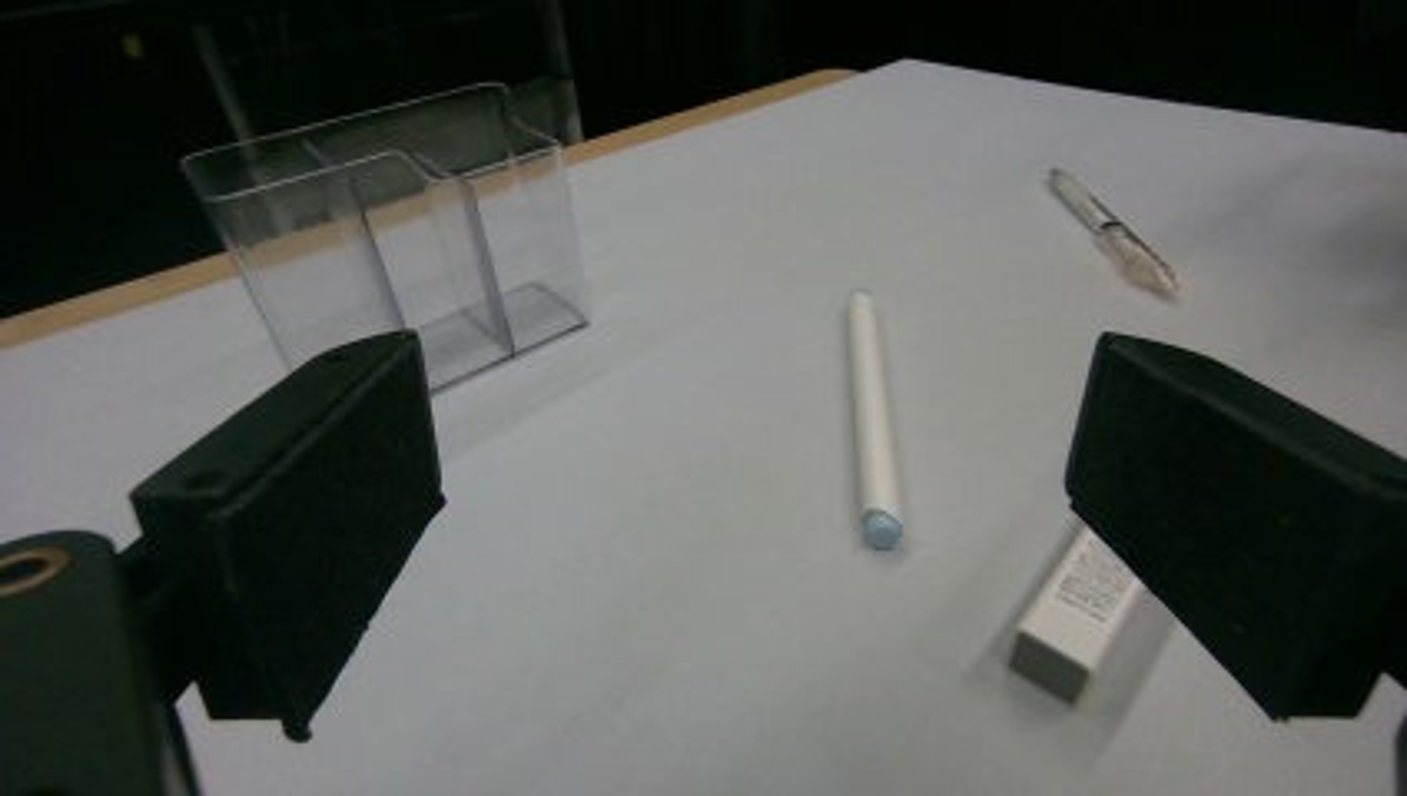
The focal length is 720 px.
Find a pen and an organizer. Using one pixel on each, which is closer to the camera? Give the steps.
Pen: at (1139, 263), depth ≈ 34.3 cm
Organizer: at (389, 210), depth ≈ 26.2 cm
Comparison: 26.2 < 34.3
Closer to the camera: organizer
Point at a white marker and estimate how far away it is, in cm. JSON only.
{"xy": [881, 522], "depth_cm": 22.1}
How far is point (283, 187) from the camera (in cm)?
23.8
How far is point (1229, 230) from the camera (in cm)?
37.6
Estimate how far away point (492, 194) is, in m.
0.282
